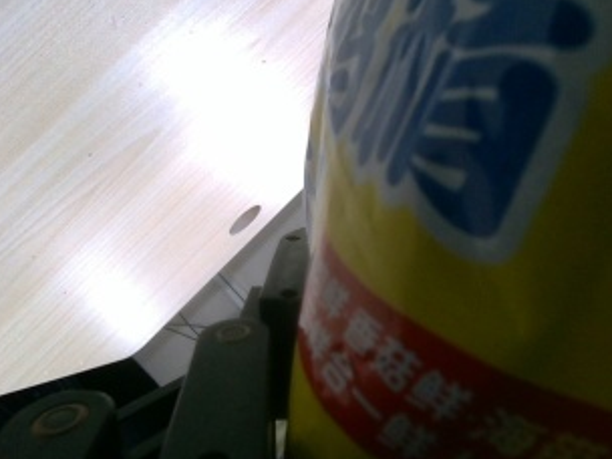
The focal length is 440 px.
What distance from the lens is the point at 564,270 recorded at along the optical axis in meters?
0.05

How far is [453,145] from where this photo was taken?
50 mm

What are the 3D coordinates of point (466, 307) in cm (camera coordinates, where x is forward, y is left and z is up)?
(5.1, -1.9, -0.9)

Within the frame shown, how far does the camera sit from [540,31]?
4.4cm

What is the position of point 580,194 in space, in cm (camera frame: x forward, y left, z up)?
(4.4, -2.9, 0.4)

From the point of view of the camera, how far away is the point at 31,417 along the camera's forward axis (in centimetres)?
7.1

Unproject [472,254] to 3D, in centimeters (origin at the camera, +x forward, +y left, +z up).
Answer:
(5.0, -2.0, -0.3)

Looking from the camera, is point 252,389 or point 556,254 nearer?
point 556,254

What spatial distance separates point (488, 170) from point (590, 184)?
0.034 feet

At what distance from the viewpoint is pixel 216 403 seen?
2.79 inches

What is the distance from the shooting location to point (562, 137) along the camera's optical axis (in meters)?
0.04

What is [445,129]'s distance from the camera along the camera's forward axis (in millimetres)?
50

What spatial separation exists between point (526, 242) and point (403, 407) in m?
0.03

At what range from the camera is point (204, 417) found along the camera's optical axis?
0.224 ft

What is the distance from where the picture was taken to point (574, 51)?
42 millimetres

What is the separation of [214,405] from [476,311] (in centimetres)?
4.4

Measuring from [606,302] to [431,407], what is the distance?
2.5cm

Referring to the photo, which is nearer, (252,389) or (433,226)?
(433,226)
